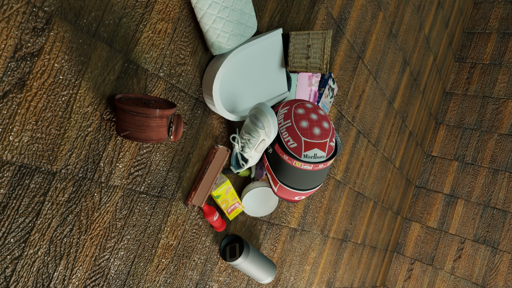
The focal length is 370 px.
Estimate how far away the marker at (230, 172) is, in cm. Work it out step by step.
Opposite edges: (221, 172), (251, 172)
Actual span across the view ≈ 8.6 cm
Span in pixels = 251 - 221 = 30 px
Distance from the camera = focal length × actual span / span in pixels = 370 × 8.6 / 30 = 106.1 cm
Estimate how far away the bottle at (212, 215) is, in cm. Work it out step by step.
Opposite edges: (203, 205), (223, 230)
Actual span across the view ≈ 8.7 cm
Span in pixels = √((223 - 203)² + (230 - 205)²) = 32 px
Distance from the camera = focal length × actual span / span in pixels = 370 × 8.7 / 32 = 100.6 cm
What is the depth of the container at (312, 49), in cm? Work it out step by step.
Opposite edges: (287, 51), (329, 51)
Actual span across the view ≈ 12.0 cm
Span in pixels = 329 - 287 = 42 px
Distance from the camera = focal length × actual span / span in pixels = 370 × 12.0 / 42 = 105.7 cm
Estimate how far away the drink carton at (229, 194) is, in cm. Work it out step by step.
Opposite edges: (218, 176), (242, 211)
Actual span across the view ≈ 11.7 cm
Span in pixels = √((242 - 218)² + (211 - 176)²) = 42 px
Distance from the camera = focal length × actual span / span in pixels = 370 × 11.7 / 42 = 103.1 cm
